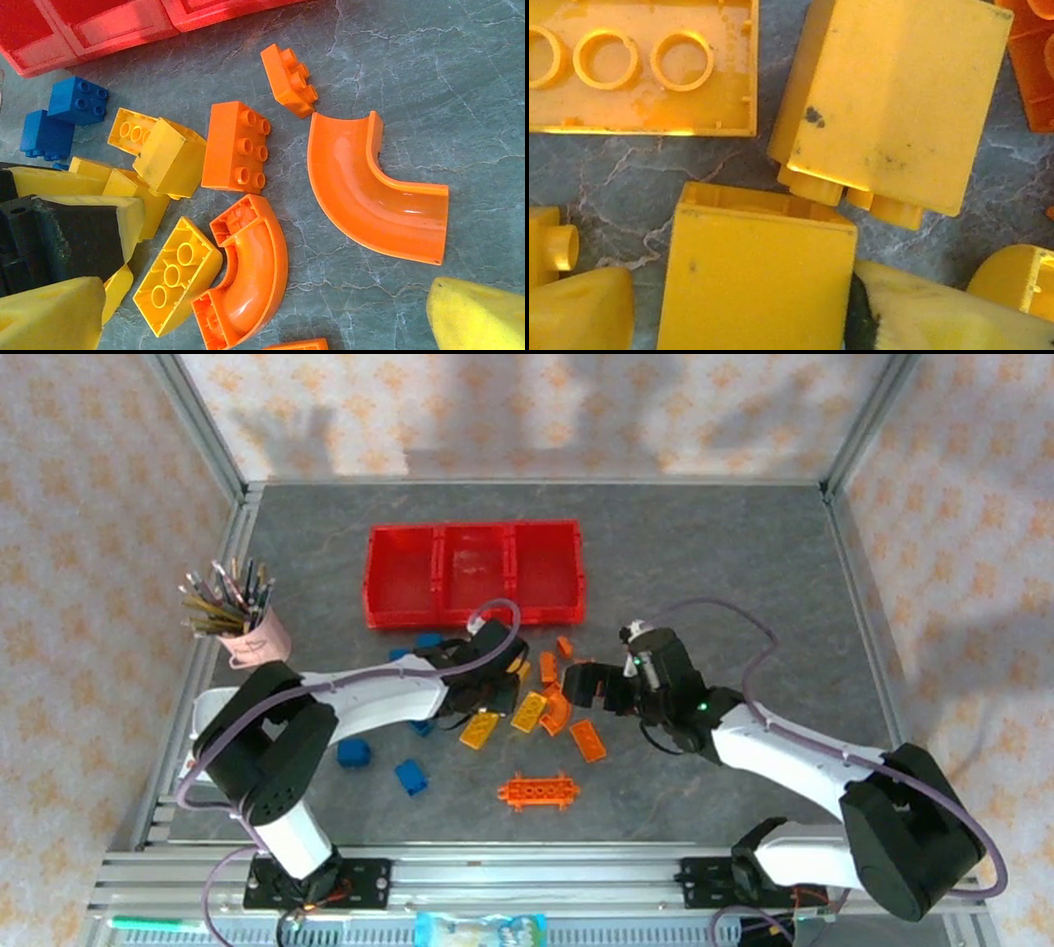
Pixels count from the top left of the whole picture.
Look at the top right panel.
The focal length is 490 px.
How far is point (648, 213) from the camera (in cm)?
11.4
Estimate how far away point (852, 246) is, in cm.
8.4
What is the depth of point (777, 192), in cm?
11.5
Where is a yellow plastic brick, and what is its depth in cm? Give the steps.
Position in the image: (753, 330)
Edge pixels: (664, 291), (845, 314)
Apparent size = √((845 − 664)² + (314 − 291)²) = 182 px
Real size ≈ 3.1 cm
Distance = focal length × real size / apparent size = 490 × 3.1 / 182 = 8.3 cm
